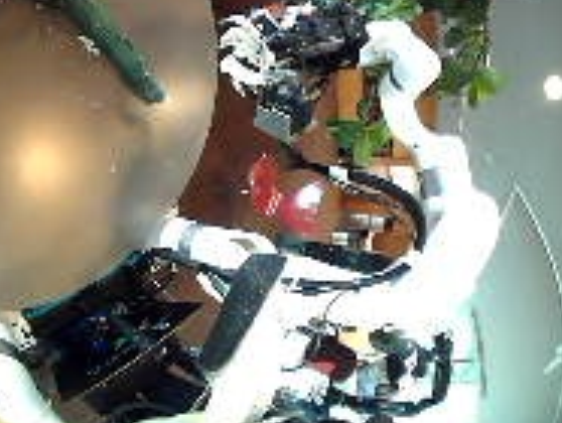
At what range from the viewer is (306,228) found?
5.289ft

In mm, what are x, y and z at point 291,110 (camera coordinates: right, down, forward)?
(16, -131, 280)

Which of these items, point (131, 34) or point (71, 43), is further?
point (131, 34)

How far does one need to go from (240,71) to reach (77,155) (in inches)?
11.65

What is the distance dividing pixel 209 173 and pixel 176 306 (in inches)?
52.19

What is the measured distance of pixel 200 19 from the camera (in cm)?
42.3

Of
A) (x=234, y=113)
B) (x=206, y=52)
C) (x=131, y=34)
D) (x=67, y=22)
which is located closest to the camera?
(x=67, y=22)

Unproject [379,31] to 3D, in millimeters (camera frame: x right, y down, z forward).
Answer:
(175, -285, 288)

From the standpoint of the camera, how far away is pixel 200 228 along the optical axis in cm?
48.3

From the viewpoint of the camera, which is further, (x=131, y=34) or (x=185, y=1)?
(x=185, y=1)

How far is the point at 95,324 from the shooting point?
0.378 metres

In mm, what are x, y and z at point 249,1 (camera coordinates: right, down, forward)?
(-278, -2059, 1634)

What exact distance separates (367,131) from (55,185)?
2.190 meters

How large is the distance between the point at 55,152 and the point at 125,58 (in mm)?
195

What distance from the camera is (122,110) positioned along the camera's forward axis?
326 millimetres

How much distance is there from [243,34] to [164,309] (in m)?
0.581

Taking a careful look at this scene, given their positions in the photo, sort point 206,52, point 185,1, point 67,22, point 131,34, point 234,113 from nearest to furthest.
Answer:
point 67,22 < point 131,34 < point 185,1 < point 206,52 < point 234,113

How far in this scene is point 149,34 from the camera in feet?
1.045

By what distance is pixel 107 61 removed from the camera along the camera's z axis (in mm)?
267

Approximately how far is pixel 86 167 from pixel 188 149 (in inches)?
9.83

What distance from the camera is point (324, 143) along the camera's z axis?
4739 mm

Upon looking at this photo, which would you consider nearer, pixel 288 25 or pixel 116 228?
pixel 288 25

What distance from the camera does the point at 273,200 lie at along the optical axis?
6.096ft
